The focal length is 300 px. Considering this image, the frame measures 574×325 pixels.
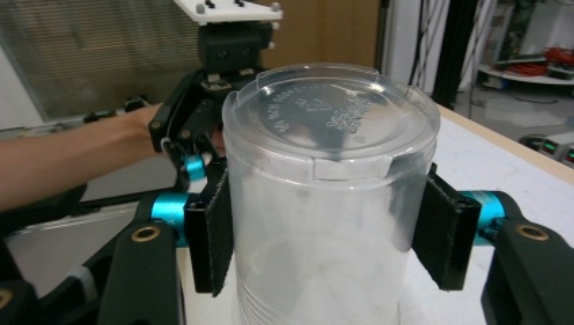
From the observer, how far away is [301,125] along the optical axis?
7.1 cm

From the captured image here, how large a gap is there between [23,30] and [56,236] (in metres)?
1.439

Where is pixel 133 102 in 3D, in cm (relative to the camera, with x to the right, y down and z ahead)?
(-118.3, -46.1, 225.8)

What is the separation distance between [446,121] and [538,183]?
0.210m

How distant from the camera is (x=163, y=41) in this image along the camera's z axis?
6.863 ft

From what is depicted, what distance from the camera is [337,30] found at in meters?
1.803

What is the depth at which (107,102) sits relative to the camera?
7.331 feet

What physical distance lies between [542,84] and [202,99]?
10.667 feet

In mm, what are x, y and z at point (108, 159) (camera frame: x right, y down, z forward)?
(-191, -3, 315)

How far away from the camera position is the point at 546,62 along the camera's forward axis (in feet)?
7.731

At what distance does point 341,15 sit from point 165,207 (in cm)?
194.4

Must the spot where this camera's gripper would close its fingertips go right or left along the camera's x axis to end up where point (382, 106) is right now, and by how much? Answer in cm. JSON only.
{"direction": "right", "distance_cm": 1.7}

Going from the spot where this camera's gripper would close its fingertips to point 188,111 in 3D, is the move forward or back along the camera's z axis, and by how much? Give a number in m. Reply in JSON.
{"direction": "forward", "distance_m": 0.089}

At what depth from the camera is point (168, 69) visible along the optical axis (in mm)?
2199

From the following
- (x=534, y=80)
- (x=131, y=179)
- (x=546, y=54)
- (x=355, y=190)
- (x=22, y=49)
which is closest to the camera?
(x=355, y=190)

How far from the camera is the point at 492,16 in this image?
2.334 metres

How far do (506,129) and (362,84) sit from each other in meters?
2.320

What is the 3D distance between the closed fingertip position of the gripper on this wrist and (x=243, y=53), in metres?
0.138

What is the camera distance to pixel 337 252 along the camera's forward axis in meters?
0.071

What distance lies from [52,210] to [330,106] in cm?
42.0

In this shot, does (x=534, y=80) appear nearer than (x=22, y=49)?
No

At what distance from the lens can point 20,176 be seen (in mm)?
303

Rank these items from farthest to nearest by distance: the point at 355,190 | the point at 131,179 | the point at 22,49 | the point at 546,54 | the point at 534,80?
the point at 546,54 → the point at 534,80 → the point at 22,49 → the point at 131,179 → the point at 355,190

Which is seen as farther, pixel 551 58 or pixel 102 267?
pixel 551 58

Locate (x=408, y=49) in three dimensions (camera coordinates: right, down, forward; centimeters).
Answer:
(80.4, -74.7, 194.3)

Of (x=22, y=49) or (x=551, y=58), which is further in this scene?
(x=551, y=58)

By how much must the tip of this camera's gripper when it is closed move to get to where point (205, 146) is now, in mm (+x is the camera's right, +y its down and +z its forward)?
(-58, -16, 66)
